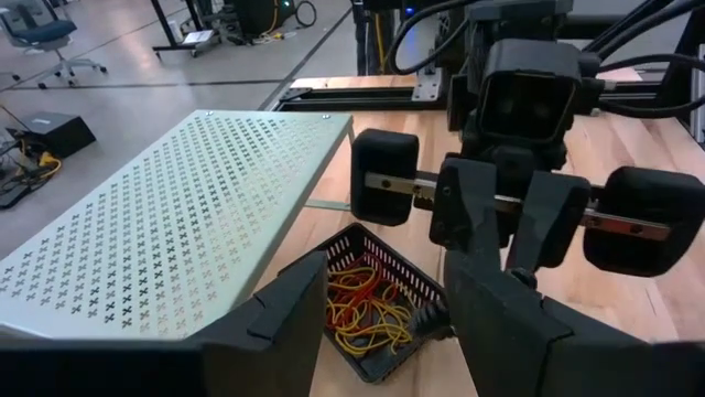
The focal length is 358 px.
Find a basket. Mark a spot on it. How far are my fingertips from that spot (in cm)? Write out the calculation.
Where the fingertips would meet: pixel (388, 264), depth ≈ 11.0 cm
Basket: pixel (374, 314), depth ≈ 38.7 cm
Forward = object depth − fingertip depth = 38.7 − 11.0 = 27.7 cm
Right of the fingertips ≈ 1.1 cm
Down from the fingertips ≈ 10.4 cm
Total distance = √(forward² + right² + down²) = √(27.7² + 1.1² + 10.4²) = 29.6 cm
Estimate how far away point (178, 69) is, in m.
3.943
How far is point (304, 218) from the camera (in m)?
0.526
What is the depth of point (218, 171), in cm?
36.8
